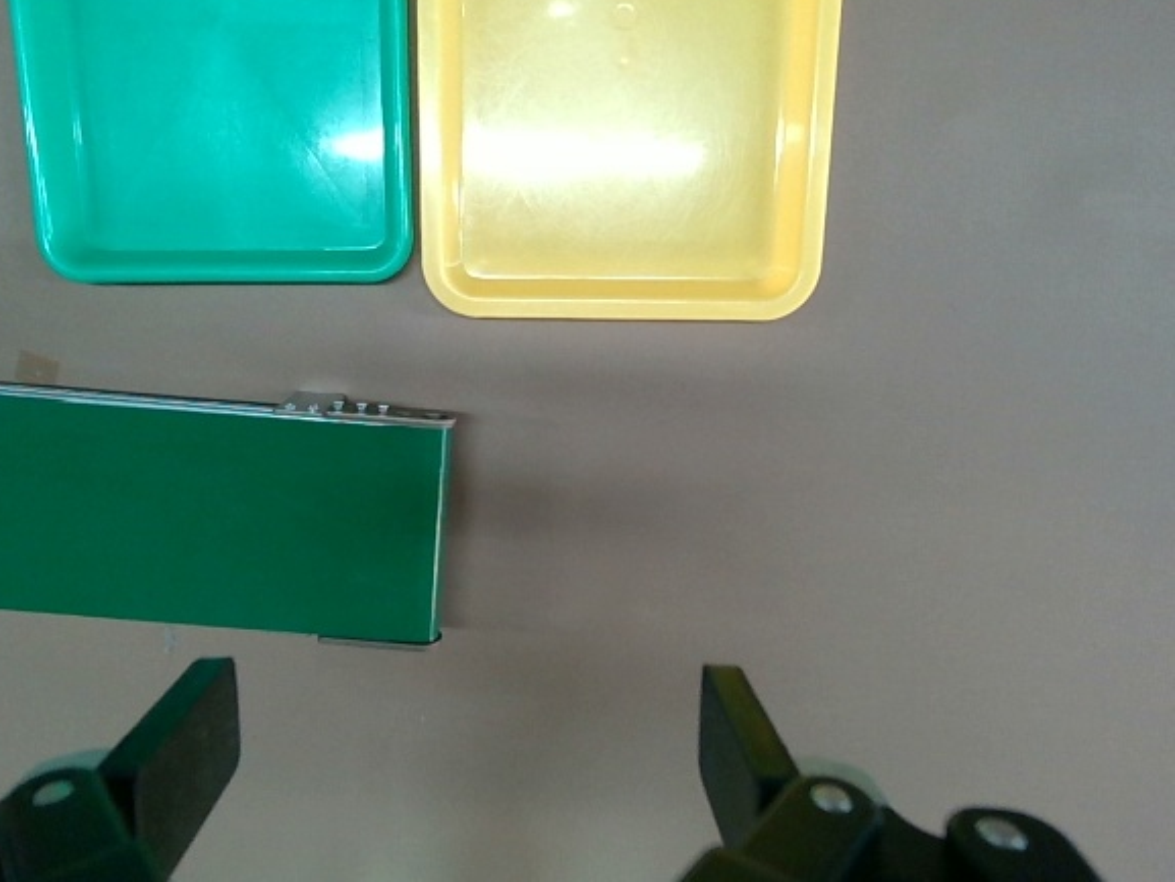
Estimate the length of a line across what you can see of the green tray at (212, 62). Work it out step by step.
Real span ≈ 25.1 cm
Edge pixels: (21, 94), (407, 90)
Span in pixels = √((407 - 21)² + (94 - 90)²) = 386 px
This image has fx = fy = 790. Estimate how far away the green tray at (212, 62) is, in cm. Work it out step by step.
Depth = focal length · real span / span in pixels = 790 · 25.1 / 386 = 51.4 cm
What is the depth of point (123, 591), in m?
0.523
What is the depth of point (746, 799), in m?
0.118
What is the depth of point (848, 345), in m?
0.558
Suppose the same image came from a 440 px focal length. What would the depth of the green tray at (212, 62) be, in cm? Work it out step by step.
Depth = focal length · real span / span in pixels = 440 · 25.1 / 386 = 28.6 cm
